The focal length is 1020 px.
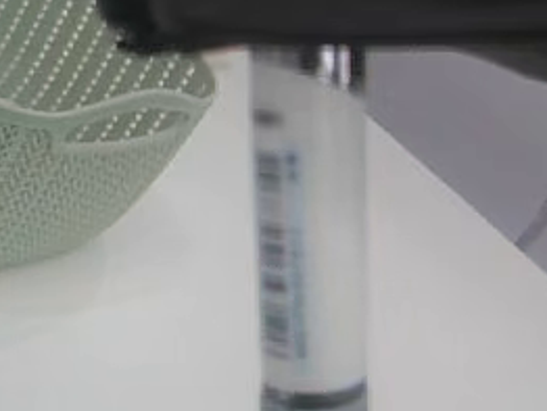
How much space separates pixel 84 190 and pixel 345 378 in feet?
1.046

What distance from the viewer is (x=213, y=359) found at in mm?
449

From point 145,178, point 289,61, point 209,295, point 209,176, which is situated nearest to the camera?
point 289,61

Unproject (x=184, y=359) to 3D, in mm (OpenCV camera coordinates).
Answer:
(-38, 66, 439)

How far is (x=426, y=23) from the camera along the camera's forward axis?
79 millimetres

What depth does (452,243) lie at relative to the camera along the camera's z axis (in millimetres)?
679

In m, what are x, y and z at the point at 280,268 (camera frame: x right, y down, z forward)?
(0.001, 0.006, 0.091)

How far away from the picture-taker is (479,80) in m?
0.850

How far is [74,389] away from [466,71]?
55.2 centimetres

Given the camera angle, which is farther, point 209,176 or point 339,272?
point 209,176

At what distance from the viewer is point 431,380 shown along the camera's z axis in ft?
1.735

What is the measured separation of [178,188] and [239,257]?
0.054 meters

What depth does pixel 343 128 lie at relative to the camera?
0.087 meters

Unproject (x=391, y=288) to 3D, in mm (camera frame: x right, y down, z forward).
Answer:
(68, 48, 585)

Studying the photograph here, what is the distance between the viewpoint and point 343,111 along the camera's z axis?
3.38 inches

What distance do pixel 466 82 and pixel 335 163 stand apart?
2.592ft

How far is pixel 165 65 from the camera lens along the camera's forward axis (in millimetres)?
469

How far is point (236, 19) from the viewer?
78mm

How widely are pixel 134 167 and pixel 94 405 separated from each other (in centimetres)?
9.7

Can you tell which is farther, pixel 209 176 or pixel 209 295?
pixel 209 176

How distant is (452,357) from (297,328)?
0.481 m

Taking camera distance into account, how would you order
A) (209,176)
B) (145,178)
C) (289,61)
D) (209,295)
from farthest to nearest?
(209,176) > (209,295) > (145,178) > (289,61)

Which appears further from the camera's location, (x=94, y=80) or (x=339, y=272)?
(x=94, y=80)
